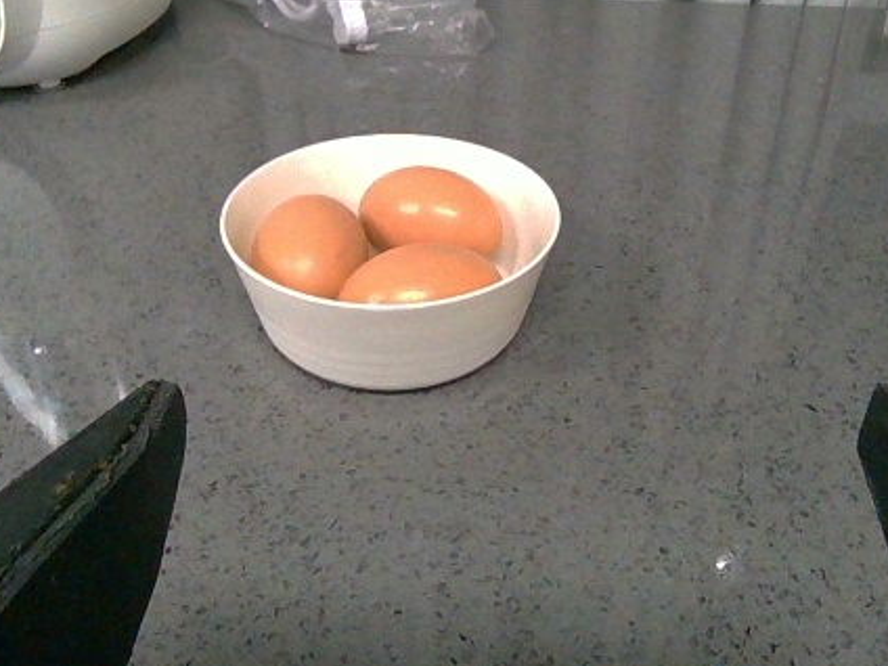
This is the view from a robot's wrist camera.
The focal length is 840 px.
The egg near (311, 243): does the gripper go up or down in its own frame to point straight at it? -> down
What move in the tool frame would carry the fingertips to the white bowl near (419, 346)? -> left by 1 cm, down by 9 cm, forward by 13 cm
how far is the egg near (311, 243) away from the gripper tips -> roughly 19 cm
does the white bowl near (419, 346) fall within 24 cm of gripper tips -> yes
